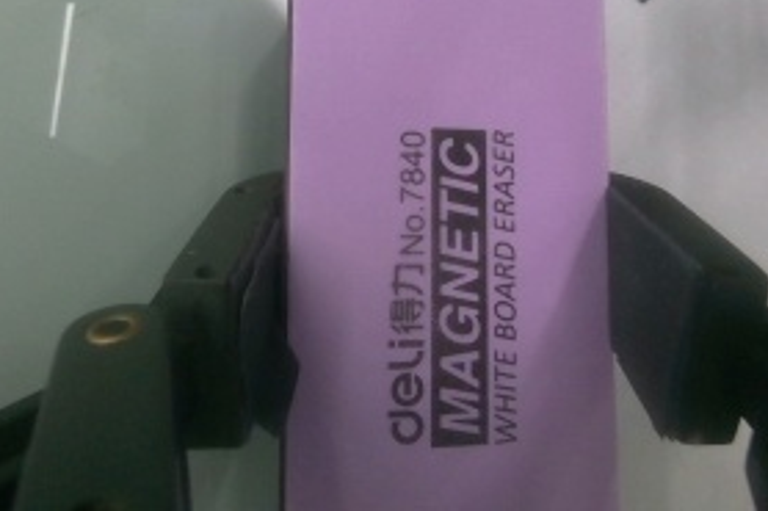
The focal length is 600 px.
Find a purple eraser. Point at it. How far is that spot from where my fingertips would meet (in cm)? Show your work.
Where the fingertips would meet: at (432, 219), depth ≈ 11.4 cm
Purple eraser: at (451, 418), depth ≈ 7.8 cm
Ahead = object depth − fingertip depth = 7.8 − 11.4 = -3.6 cm
Right of the fingertips ≈ 0.0 cm
Down from the fingertips ≈ 2.4 cm
Distance = √(ahead² + right² + down²) = √((-3.6)² + 0.0² + 2.4²) = 4.3 cm
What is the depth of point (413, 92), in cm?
8.2
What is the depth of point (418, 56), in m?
0.083
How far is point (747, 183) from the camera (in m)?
0.210
